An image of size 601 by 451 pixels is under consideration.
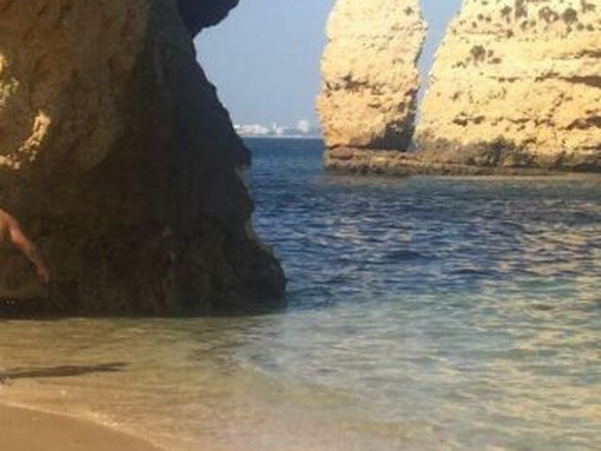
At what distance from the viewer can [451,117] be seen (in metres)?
69.2

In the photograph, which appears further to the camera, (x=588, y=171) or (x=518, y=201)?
(x=588, y=171)

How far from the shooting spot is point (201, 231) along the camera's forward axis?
15.9m

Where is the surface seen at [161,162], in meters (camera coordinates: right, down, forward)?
(-1.31, -0.59, 15.02)

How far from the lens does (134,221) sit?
15.0 m

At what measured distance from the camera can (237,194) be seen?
16.0 meters

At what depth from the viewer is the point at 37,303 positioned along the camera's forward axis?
14.8 m

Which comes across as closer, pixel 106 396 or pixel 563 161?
pixel 106 396

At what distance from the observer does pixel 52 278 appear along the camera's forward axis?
14615 millimetres

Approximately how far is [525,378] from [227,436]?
3.66 m

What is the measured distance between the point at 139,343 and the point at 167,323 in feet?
4.67

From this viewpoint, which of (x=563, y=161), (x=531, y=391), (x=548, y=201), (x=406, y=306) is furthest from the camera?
(x=563, y=161)

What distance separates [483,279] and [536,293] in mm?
1857

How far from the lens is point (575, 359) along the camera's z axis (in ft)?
44.3

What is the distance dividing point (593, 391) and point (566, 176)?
172ft

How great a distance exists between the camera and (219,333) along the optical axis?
14.3 metres

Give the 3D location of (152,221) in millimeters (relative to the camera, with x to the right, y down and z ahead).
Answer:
(-1404, -40, 15194)

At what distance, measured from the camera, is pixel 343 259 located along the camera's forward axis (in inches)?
952

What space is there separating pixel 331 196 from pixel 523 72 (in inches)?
704

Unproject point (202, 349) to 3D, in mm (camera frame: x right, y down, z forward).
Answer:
(-805, 1033, 13176)

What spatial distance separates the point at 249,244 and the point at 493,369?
4542 millimetres

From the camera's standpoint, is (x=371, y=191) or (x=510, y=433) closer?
(x=510, y=433)

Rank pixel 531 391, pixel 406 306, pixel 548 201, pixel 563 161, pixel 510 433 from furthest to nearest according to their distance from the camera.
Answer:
pixel 563 161 → pixel 548 201 → pixel 406 306 → pixel 531 391 → pixel 510 433
